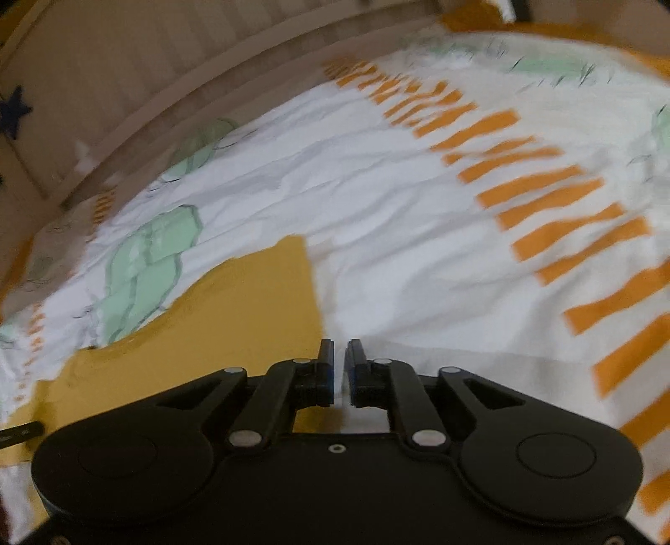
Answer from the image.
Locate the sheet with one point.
[398, 218]
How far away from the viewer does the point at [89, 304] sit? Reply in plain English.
About 15.4 inches.
